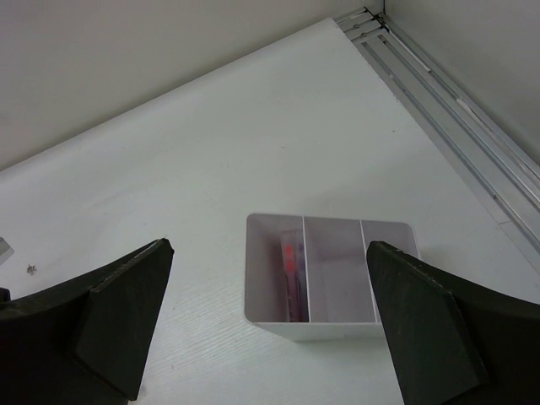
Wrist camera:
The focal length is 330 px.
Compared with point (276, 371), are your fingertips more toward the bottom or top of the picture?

Top

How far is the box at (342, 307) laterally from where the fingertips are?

8.0 cm right

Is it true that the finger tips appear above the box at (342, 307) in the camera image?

Yes

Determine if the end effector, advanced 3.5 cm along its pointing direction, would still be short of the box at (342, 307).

Yes

